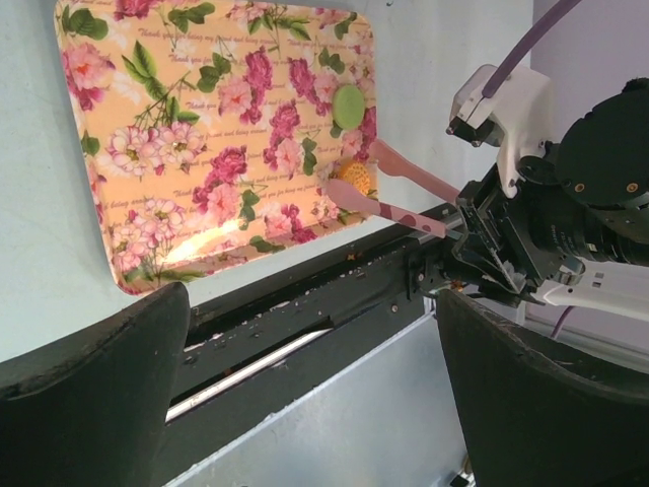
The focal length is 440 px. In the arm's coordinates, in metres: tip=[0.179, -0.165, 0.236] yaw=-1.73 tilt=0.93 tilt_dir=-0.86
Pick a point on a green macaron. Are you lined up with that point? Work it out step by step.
Green macaron: at (349, 100)
Going straight down, the gripper lands at: (107, 217)
Offset right in the picture ≈ 0.244 m
Offset up in the picture ≈ 0.095 m
Picture right, in the arm's axes = (cos(yaw), sin(yaw)) = (cos(-1.73), sin(-1.73)) = (-0.159, -0.987)
Picture up, in the arm's axes = (-sin(yaw), cos(yaw)) = (0.987, -0.159)
Move = offset right × picture right + offset up × picture up = 0.244 × (-0.159, -0.987) + 0.095 × (0.987, -0.159) = (0.055, -0.256) m
Goal = tip + move = (0.179, -0.165) + (0.055, -0.256) = (0.234, -0.421) m
Distance to move = √(0.055² + (-0.256)²) = 0.262 m
Lined up (within 0.02 m)? 0.262 ≥ 0.02, so no
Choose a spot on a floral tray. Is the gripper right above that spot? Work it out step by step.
Floral tray: at (206, 80)
Going straight down, the gripper lands at: (107, 217)
Offset right in the picture ≈ 0.085 m
Offset up in the picture ≈ 0.101 m
Picture right, in the arm's axes = (cos(yaw), sin(yaw)) = (cos(-1.73), sin(-1.73)) = (-0.159, -0.987)
Picture up, in the arm's axes = (-sin(yaw), cos(yaw)) = (0.987, -0.159)
Move = offset right × picture right + offset up × picture up = 0.085 × (-0.159, -0.987) + 0.101 × (0.987, -0.159) = (0.086, -0.100) m
Goal = tip + move = (0.179, -0.165) + (0.086, -0.100) = (0.265, -0.265) m
Distance to move = √(0.086² + (-0.100)²) = 0.132 m
Lined up (within 0.02 m)? 0.132 ≥ 0.02, so no
